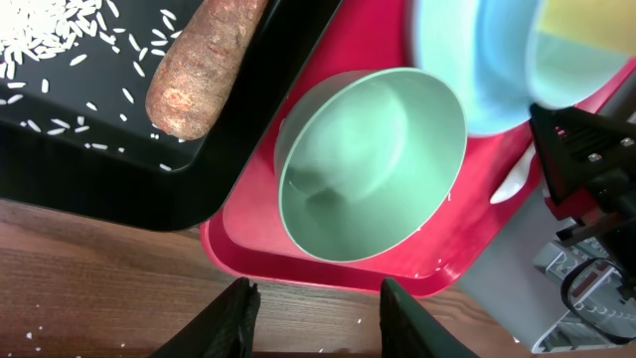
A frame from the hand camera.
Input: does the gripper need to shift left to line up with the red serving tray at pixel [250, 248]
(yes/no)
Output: yes
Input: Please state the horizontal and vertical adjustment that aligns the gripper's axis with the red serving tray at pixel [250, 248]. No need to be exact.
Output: 5 cm to the left and 7 cm down
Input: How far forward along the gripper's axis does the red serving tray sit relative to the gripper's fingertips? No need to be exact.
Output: 11 cm
